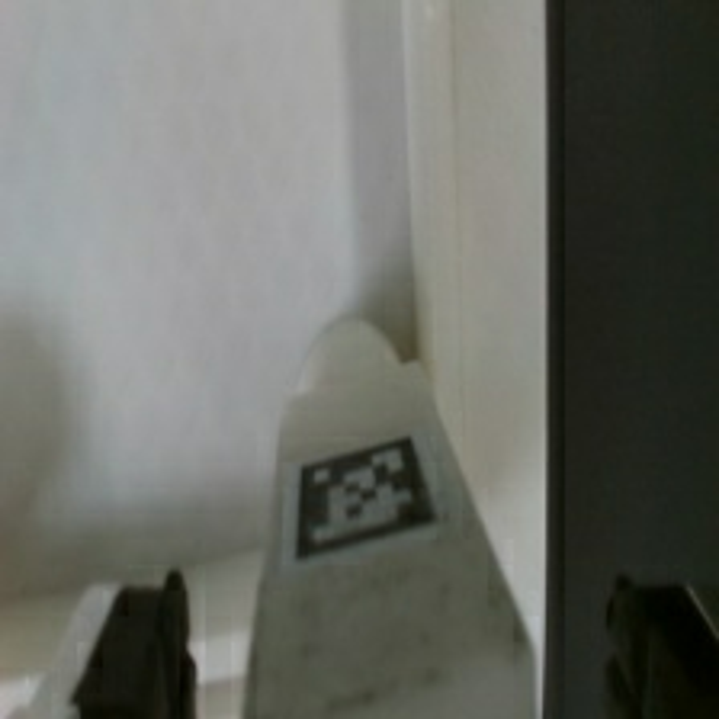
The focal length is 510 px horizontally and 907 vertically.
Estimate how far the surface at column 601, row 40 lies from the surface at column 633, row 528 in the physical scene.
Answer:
roughly 3.3 inches
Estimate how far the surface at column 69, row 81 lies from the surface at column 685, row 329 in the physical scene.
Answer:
roughly 6.8 inches
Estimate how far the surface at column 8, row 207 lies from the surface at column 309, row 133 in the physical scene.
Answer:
roughly 3.0 inches
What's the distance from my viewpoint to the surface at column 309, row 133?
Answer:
roughly 5.2 inches
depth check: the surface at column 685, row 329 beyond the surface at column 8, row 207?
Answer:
yes
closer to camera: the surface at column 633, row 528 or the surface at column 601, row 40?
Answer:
the surface at column 601, row 40
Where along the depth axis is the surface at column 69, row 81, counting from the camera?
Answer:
roughly 4.9 inches
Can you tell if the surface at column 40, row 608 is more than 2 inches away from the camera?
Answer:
yes
